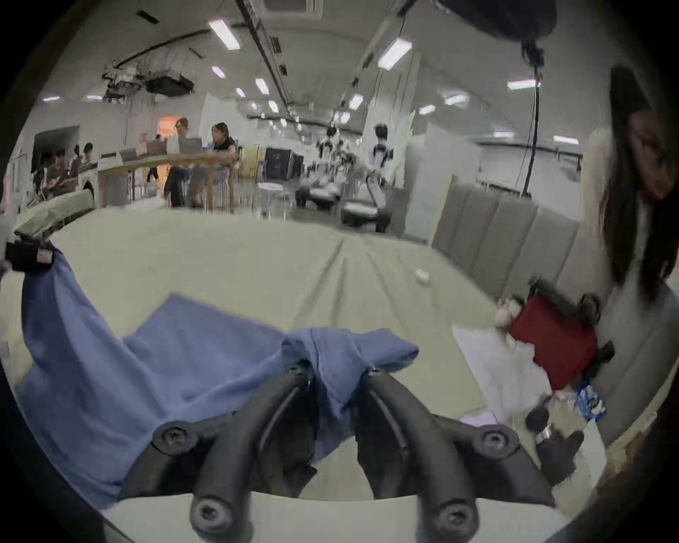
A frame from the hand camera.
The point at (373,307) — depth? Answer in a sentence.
It's 39.7 cm away.
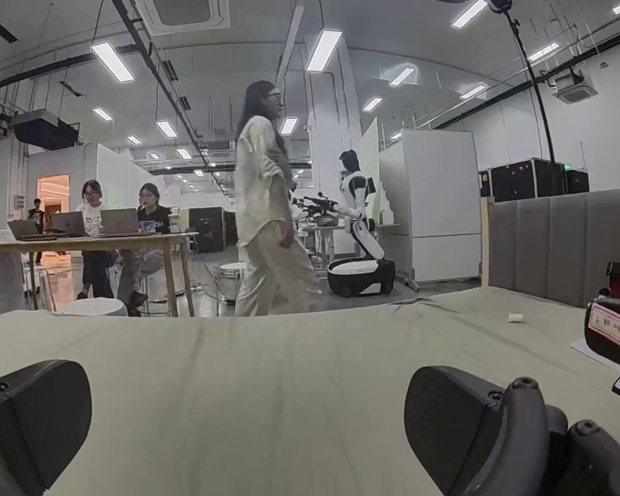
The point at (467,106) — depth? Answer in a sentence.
It's 695.8 cm away.
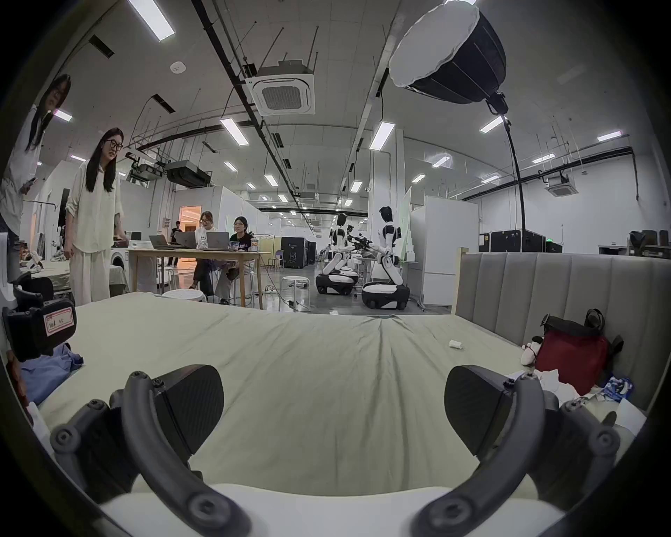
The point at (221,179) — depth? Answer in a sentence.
It's 769.4 cm away.
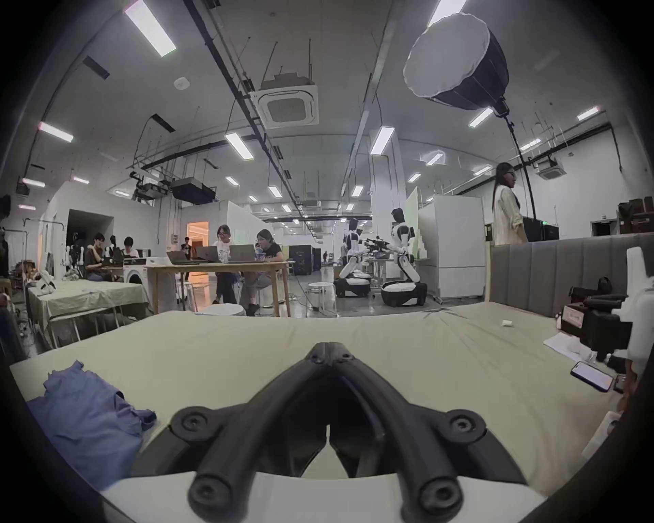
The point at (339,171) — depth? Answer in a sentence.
It's 821.0 cm away.
